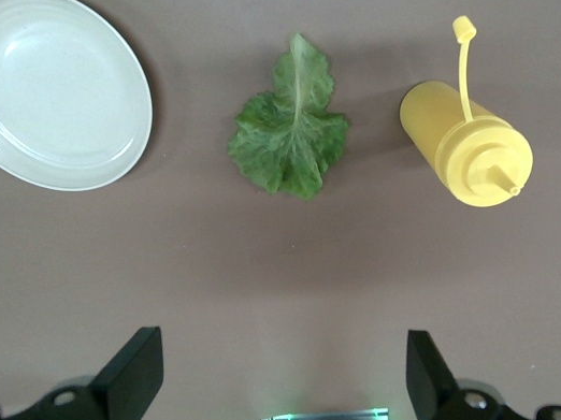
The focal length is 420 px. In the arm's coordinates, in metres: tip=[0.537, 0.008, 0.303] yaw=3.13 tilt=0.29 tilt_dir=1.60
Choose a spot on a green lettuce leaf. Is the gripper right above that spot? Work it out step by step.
Green lettuce leaf: at (289, 134)
Going straight down, the gripper lands at: (299, 136)
Error right in the picture: about -0.010 m
Error up in the picture: about 0.002 m
Picture right, in the arm's axes = (cos(yaw), sin(yaw)) = (cos(3.13), sin(3.13)) = (-1.000, 0.012)
Picture up, in the arm's axes = (-sin(yaw), cos(yaw)) = (-0.012, -1.000)
Move = error right * picture right + error up * picture up = -0.010 * (-1.000, 0.012) + 0.002 * (-0.012, -1.000) = (0.010, -0.002) m
Target = tip + move = (0.537, 0.008) + (0.010, -0.002) = (0.547, 0.006) m
Distance to move = sqrt(0.010^2 + (-0.002)^2) = 0.010 m
Lined up (within 0.02 m)? 0.010 < 0.02, so yes
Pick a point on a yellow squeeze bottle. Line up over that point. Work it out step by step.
Yellow squeeze bottle: at (470, 149)
Going straight down, the gripper lands at: (299, 136)
Error right in the picture: about 0.120 m
Error up in the picture: about 0.030 m, ignoring height (the point only appears below the landing spot because of the viewpoint)
Picture right, in the arm's axes = (cos(yaw), sin(yaw)) = (cos(3.13), sin(3.13)) = (-1.000, 0.012)
Picture up, in the arm's axes = (-sin(yaw), cos(yaw)) = (-0.012, -1.000)
Move = error right * picture right + error up * picture up = 0.120 * (-1.000, 0.012) + 0.030 * (-0.012, -1.000) = (-0.120, -0.029) m
Target = tip + move = (0.537, 0.008) + (-0.120, -0.029) = (0.417, -0.021) m
Distance to move = sqrt((-0.120)^2 + (-0.029)^2) = 0.123 m
Already lined up (within 0.02 m)? 0.123 >= 0.02, so no
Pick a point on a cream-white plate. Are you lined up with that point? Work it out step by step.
Cream-white plate: at (55, 89)
Going straight down, the gripper lands at: (299, 136)
Error right in the picture: about -0.247 m
Error up in the picture: about 0.050 m
Picture right, in the arm's axes = (cos(yaw), sin(yaw)) = (cos(3.13), sin(3.13)) = (-1.000, 0.012)
Picture up, in the arm's axes = (-sin(yaw), cos(yaw)) = (-0.012, -1.000)
Move = error right * picture right + error up * picture up = -0.247 * (-1.000, 0.012) + 0.050 * (-0.012, -1.000) = (0.246, -0.053) m
Target = tip + move = (0.537, 0.008) + (0.246, -0.053) = (0.783, -0.045) m
Distance to move = sqrt(0.246^2 + (-0.053)^2) = 0.252 m
Lined up (within 0.02 m)? 0.252 >= 0.02, so no
